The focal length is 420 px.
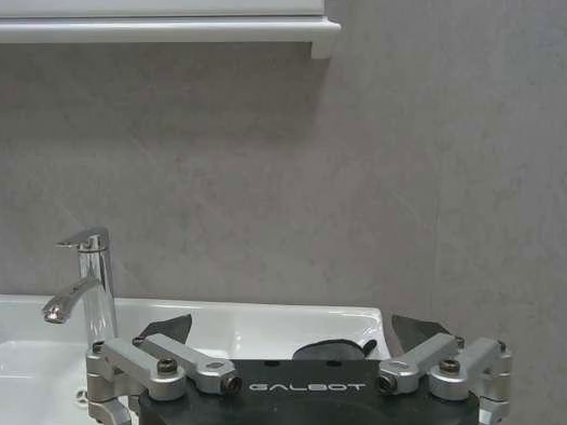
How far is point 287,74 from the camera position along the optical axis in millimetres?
607

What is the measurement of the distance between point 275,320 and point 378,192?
0.802 ft

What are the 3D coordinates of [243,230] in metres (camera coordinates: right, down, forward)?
(-0.062, 0.027, 0.639)

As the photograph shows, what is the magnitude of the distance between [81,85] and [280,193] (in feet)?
1.10

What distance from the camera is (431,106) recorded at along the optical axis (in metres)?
0.61

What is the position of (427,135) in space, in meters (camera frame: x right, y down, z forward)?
(0.207, -0.111, 0.613)

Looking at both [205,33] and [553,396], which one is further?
[553,396]

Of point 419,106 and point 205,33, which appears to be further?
point 419,106

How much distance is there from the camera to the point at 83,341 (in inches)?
24.80

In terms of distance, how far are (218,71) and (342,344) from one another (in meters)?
0.42

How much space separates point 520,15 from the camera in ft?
1.93

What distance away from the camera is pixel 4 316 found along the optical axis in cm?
63.3

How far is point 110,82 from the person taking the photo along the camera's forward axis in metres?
0.61

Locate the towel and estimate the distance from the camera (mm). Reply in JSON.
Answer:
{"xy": [332, 346], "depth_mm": 533}

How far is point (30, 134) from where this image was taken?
628mm

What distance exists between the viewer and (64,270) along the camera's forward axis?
2.151 ft

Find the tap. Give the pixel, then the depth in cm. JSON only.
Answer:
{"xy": [83, 289], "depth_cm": 52.7}

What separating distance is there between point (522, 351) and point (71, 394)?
0.67 meters
